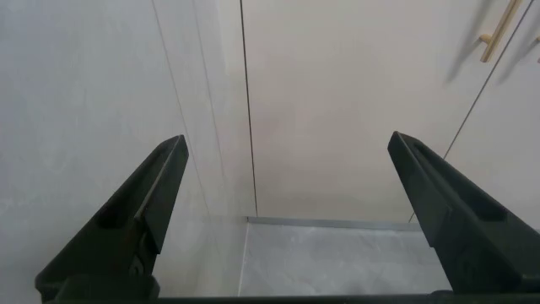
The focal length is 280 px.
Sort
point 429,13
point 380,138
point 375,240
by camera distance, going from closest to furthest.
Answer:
1. point 429,13
2. point 380,138
3. point 375,240

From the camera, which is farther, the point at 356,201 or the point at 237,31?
the point at 356,201

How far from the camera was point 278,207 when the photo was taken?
2.327ft

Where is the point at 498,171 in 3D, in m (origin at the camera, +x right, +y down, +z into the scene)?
(0.493, 0.035, 0.587)

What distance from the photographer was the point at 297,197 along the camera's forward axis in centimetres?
67.8

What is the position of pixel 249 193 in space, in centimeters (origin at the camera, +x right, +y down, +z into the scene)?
(-5.0, 9.4, 67.9)

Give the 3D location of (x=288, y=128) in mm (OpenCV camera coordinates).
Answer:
(36, -52, 537)

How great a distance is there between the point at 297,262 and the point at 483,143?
0.510m

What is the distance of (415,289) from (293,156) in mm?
489

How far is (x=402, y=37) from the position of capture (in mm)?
408

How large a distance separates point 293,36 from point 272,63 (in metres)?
0.055

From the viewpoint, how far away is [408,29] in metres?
0.400

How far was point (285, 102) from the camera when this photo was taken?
49.8 centimetres

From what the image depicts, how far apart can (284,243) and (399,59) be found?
1.810 feet

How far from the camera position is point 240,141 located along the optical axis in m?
0.570

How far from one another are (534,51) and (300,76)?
35.2 cm

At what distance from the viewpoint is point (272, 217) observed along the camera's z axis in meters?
0.739

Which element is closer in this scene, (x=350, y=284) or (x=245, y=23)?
(x=245, y=23)

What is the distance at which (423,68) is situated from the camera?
440mm

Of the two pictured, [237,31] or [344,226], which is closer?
[237,31]

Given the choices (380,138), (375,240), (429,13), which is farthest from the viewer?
(375,240)

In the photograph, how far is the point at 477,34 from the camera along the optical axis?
399 millimetres

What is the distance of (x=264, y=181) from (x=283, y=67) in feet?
0.933
